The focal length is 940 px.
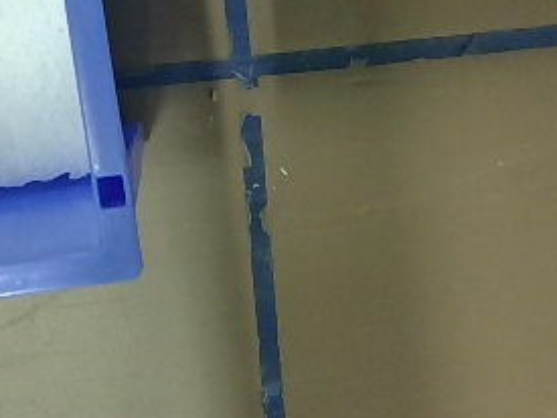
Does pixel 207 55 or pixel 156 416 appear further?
pixel 156 416

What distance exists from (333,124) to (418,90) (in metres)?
0.042

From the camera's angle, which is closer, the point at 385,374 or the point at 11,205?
the point at 11,205

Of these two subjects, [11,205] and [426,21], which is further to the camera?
[426,21]

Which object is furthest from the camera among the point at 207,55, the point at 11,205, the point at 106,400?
the point at 106,400

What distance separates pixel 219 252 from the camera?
441 mm

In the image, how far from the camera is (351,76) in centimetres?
43.1

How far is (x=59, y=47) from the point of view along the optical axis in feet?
1.254

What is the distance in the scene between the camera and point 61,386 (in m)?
0.445

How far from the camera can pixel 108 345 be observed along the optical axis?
1.455 feet

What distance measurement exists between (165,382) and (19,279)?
171 millimetres

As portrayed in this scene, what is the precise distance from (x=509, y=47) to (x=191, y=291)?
18.4cm

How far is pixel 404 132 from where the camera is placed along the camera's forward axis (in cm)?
44.0

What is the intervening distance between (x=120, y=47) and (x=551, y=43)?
19.6 centimetres

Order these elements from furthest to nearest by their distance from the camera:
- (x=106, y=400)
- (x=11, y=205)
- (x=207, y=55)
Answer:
(x=106, y=400) > (x=207, y=55) > (x=11, y=205)

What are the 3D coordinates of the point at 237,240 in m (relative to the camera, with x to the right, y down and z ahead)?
(-0.019, 0.014, 0.441)

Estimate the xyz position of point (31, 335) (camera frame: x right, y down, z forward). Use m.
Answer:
(-0.116, 0.060, 0.438)

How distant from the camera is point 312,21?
0.424 metres

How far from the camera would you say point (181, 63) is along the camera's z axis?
421mm

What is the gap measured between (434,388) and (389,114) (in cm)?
13.3

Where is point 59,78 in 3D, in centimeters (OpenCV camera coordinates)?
(-9.2, -5.5, 38.5)

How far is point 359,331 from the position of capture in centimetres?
45.7

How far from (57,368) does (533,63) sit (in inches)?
10.30
